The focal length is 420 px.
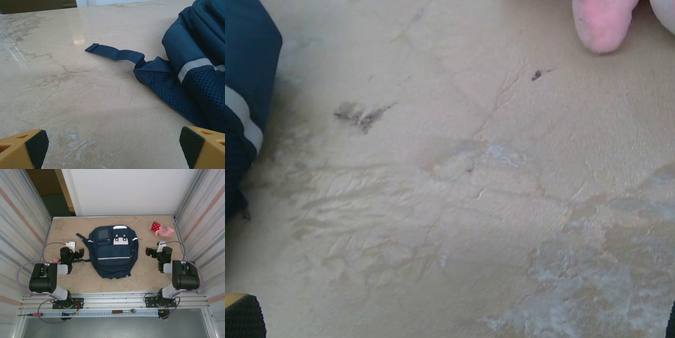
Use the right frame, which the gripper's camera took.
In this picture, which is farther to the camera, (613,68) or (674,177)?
(613,68)

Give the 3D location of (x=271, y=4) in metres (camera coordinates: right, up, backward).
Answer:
(-0.139, 0.129, -0.325)

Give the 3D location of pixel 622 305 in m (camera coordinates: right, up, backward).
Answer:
(0.060, -0.048, -0.143)

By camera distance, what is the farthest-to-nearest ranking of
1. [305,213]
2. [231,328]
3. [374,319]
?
[305,213]
[374,319]
[231,328]

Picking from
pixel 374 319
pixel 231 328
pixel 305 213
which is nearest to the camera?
pixel 231 328

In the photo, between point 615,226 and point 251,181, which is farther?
point 251,181

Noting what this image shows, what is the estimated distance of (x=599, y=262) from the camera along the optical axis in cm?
15.4

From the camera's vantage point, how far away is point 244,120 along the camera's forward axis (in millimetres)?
191

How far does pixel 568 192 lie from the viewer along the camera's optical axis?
0.572 feet

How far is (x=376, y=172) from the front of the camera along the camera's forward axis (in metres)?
0.202

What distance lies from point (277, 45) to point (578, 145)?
172mm

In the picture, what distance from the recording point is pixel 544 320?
146mm

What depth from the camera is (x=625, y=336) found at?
0.451ft

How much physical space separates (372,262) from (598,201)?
96 millimetres

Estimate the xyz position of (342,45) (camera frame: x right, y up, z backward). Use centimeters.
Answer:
(-7.0, 8.1, -27.3)

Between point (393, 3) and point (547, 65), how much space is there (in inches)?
5.11

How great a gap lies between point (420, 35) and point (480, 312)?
17.9 cm

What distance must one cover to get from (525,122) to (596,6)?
0.219ft

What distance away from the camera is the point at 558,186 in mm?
177

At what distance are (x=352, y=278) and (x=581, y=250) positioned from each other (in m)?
0.092

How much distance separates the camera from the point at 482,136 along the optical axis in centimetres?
20.2

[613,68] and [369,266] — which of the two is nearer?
[369,266]

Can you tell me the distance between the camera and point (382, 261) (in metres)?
0.172
